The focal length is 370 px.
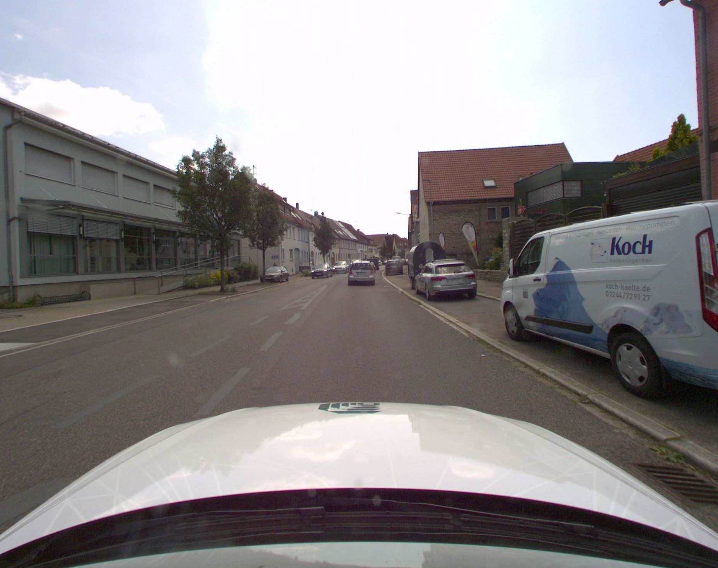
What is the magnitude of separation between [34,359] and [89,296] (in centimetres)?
1338

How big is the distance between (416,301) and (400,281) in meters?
11.6

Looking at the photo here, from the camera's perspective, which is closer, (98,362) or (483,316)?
(98,362)

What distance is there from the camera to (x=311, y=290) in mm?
20010

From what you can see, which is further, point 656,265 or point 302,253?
point 302,253

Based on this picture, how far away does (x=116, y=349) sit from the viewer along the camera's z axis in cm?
754

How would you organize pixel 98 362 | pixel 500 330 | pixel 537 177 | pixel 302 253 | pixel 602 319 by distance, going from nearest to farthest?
1. pixel 602 319
2. pixel 98 362
3. pixel 500 330
4. pixel 537 177
5. pixel 302 253

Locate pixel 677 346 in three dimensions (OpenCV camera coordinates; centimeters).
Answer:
(297, 57, 369)

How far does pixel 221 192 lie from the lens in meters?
21.4

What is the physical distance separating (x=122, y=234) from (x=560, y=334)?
74.7 ft

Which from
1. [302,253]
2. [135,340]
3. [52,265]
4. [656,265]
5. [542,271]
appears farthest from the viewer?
[302,253]

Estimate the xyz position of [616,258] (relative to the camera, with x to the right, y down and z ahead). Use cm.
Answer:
(290, -29, 435)

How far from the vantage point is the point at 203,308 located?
1396cm

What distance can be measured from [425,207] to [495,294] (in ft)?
85.5

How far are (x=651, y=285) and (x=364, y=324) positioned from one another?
19.3 ft

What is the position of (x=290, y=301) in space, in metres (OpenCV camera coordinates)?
(-2.80, 0.67, 15.14)

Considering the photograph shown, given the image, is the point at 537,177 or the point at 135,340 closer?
the point at 135,340

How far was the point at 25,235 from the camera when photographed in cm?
1521

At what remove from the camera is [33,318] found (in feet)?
40.2

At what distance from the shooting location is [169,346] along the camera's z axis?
24.4ft

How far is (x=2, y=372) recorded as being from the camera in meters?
6.13

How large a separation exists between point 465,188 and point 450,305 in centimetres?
2830

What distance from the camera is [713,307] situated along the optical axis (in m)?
3.44
